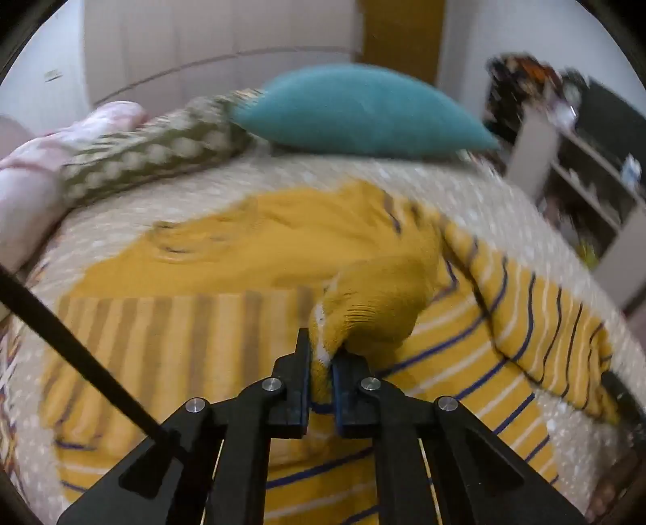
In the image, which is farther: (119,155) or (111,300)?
(119,155)

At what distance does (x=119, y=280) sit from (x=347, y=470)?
0.929 feet

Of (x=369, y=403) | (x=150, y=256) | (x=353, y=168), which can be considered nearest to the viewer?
(x=369, y=403)

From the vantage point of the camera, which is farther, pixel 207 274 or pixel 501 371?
pixel 207 274

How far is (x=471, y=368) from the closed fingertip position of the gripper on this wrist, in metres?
0.113

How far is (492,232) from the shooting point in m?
0.275

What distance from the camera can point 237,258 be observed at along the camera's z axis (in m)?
0.232

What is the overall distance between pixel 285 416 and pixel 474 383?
13.8 cm

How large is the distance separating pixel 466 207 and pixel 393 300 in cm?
28.4

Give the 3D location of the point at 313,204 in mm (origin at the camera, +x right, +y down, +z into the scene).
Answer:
(-8, -74, 271)

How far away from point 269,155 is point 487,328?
40.6 centimetres

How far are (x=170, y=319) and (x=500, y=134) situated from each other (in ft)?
7.521

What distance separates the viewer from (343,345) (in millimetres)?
104

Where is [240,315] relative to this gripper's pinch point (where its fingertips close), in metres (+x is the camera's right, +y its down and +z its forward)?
(-0.060, -0.002, 0.050)

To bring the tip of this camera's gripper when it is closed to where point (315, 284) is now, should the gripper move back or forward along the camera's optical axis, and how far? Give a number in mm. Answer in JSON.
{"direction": "forward", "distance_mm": 70}

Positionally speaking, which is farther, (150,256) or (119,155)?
(119,155)

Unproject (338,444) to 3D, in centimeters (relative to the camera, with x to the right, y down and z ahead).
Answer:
(1.0, 9.9, 11.8)

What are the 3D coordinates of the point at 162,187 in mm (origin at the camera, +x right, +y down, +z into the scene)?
(-279, -149, 359)

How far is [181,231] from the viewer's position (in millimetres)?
269

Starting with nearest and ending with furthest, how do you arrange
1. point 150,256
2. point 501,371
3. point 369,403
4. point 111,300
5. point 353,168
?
point 369,403 < point 501,371 < point 111,300 < point 150,256 < point 353,168

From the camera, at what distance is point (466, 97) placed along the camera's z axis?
5.840ft

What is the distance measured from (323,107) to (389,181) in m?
0.150

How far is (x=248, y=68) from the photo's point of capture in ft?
4.302

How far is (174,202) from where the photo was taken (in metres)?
0.325

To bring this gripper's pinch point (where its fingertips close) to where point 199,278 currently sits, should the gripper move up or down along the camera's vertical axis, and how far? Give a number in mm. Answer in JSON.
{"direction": "up", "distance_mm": 28}

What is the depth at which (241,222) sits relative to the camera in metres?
0.268

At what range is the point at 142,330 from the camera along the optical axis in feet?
0.558
